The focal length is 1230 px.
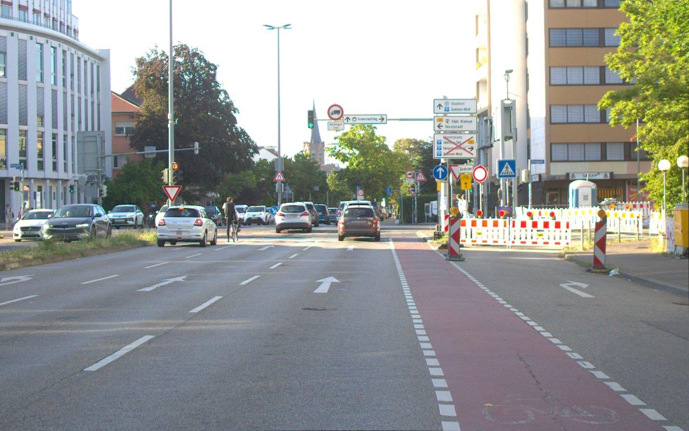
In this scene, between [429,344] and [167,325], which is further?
[167,325]

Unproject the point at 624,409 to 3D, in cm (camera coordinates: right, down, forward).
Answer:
(214, 149, 930)

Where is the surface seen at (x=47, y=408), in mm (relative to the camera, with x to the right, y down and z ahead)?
(-2191, 1455, 9147)

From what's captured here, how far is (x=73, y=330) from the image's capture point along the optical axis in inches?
587

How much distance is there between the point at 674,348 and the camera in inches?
523

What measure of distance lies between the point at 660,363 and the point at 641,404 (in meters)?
2.69

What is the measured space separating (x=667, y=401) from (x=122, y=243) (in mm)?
32114

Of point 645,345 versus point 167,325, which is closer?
point 645,345

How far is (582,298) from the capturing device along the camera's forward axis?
817 inches

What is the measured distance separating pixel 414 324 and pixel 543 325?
1.65 metres

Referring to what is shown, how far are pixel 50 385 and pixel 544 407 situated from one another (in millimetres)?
4083

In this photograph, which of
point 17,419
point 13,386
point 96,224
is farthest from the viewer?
point 96,224

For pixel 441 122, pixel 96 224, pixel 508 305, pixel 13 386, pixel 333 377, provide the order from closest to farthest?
pixel 13 386
pixel 333 377
pixel 508 305
pixel 96 224
pixel 441 122

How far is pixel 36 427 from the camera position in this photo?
836 cm

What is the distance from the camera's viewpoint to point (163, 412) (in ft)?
29.5

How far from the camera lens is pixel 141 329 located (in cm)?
1480

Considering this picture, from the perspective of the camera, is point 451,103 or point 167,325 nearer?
point 167,325

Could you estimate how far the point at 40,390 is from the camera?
32.9ft

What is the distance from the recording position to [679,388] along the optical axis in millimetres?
10395

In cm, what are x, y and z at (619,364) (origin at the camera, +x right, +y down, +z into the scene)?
(268, 147, 1188)

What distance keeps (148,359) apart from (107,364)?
45 cm

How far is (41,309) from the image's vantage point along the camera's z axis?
17544 millimetres

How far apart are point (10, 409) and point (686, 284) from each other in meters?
16.7
